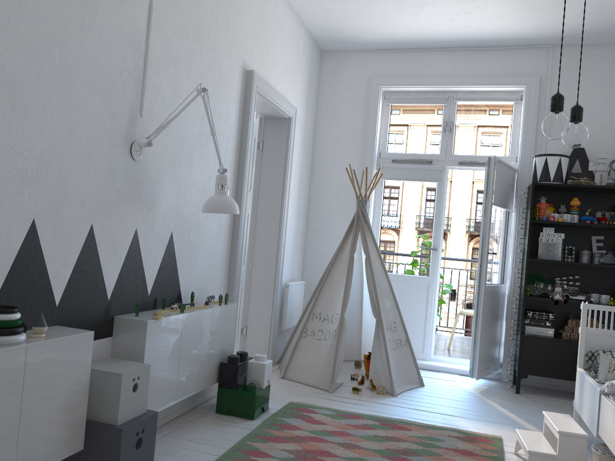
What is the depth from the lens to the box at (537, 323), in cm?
434.7
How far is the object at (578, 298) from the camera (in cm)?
420.0
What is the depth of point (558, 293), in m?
4.08
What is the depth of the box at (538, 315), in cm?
434.4
